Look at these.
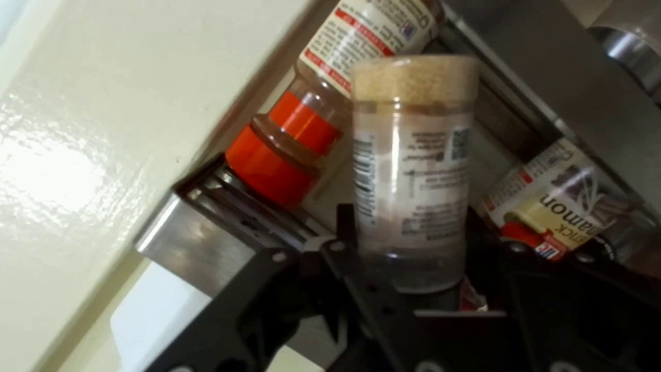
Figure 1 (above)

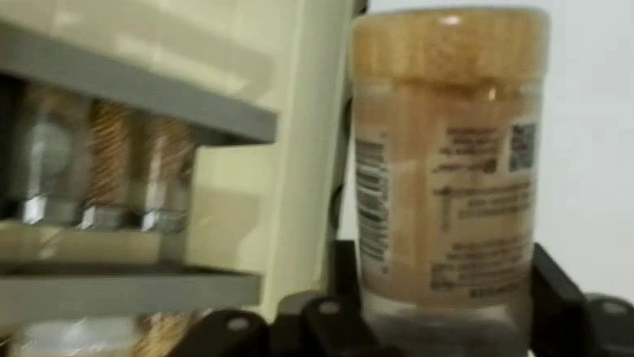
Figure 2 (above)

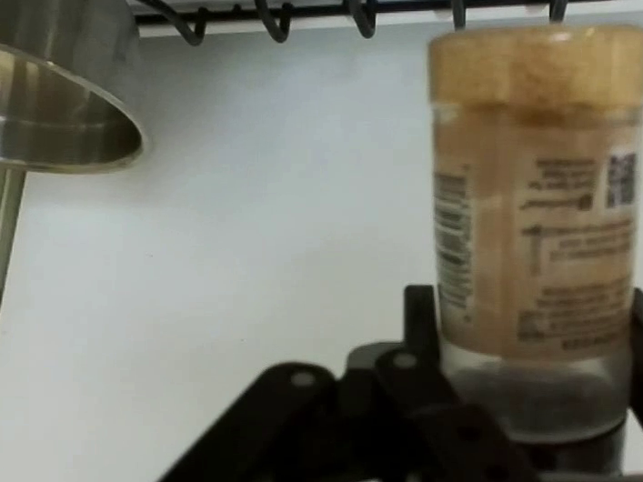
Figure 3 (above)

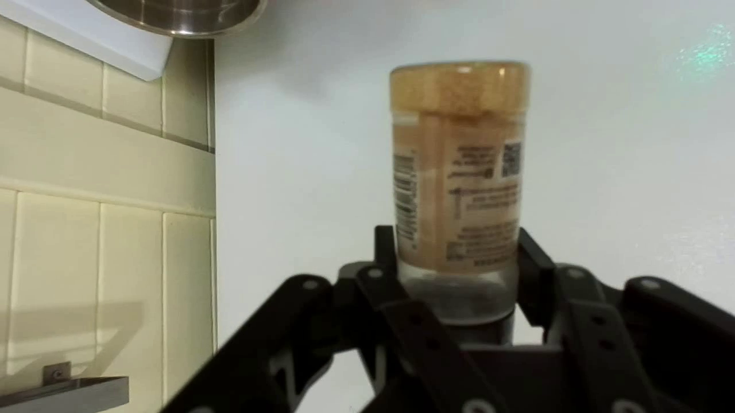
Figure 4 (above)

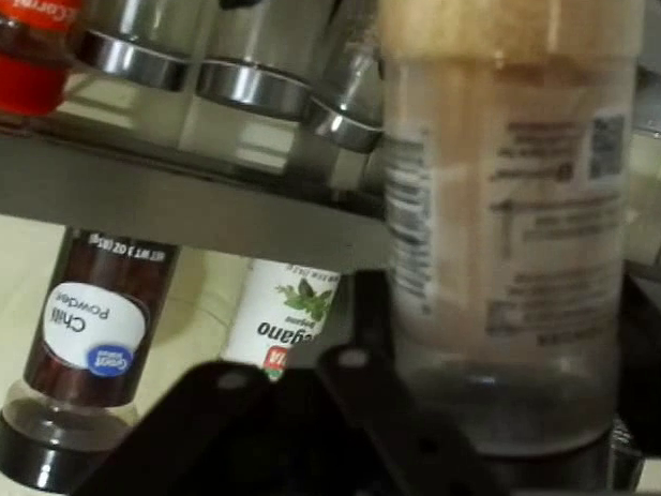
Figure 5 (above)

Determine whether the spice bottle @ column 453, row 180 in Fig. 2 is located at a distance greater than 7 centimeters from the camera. Yes
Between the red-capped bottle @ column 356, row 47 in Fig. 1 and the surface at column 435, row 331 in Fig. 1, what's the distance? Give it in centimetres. About 11.2 centimeters
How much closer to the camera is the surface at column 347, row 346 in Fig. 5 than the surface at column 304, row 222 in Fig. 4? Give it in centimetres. 40.8 centimeters
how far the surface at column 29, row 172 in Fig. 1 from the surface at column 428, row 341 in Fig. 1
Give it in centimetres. About 21.1 centimeters
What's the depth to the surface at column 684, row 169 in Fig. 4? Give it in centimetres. About 36.0 centimeters
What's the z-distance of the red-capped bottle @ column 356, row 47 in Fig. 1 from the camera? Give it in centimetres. About 15.3 centimeters
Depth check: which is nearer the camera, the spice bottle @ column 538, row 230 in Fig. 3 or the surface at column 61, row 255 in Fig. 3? The spice bottle @ column 538, row 230 in Fig. 3
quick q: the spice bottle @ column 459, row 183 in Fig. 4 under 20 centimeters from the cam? Yes
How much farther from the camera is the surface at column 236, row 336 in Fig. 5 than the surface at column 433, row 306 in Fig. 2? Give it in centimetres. 24.3 centimeters
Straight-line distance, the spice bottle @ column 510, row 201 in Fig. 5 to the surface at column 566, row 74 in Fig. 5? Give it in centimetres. About 2.1 centimeters
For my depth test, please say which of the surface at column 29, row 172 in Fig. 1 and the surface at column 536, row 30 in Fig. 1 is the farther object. The surface at column 29, row 172 in Fig. 1
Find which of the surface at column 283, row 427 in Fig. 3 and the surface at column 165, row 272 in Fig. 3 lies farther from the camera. The surface at column 165, row 272 in Fig. 3
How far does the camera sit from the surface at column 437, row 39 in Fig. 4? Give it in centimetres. About 47.1 centimeters
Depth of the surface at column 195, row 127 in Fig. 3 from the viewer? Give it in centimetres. About 53.4 centimeters
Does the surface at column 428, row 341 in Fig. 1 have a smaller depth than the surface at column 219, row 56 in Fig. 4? Yes
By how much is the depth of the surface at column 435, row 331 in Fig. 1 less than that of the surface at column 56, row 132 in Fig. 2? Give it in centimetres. 27.6 centimeters
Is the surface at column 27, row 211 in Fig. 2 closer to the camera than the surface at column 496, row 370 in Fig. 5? No
